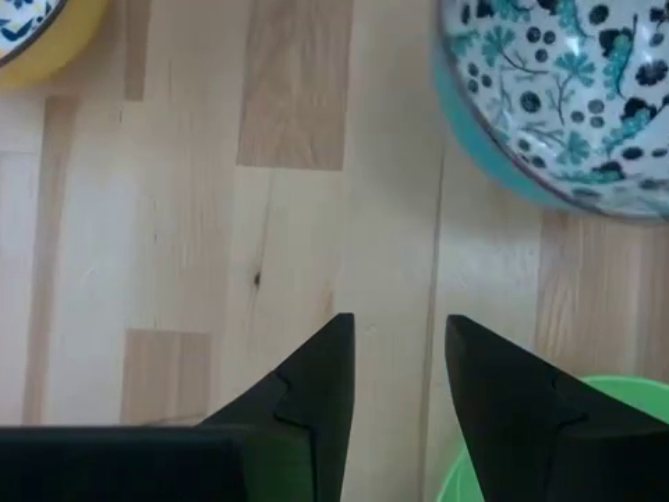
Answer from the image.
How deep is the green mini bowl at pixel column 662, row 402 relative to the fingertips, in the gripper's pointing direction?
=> Along where the gripper points, the separation between its tips and the green mini bowl at pixel column 662, row 402 is 33 mm.
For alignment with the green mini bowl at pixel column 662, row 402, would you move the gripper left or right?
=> In this image, the green mini bowl at pixel column 662, row 402 sits on the gripper's right.
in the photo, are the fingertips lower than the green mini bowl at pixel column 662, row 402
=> No.
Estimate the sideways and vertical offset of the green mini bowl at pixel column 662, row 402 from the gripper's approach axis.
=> The sideways and vertical offset from the gripper's axis to the green mini bowl at pixel column 662, row 402 is 97 mm right and 46 mm down.
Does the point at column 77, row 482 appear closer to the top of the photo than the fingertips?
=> No.
